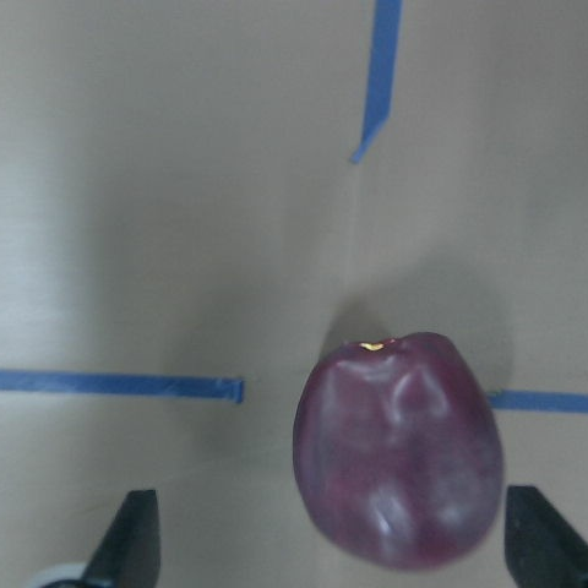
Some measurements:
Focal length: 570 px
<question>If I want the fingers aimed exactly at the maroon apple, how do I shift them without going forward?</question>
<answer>Right by 0.034 m, down by 0.019 m.</answer>
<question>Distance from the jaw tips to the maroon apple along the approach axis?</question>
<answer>Roughly 0.037 m.</answer>
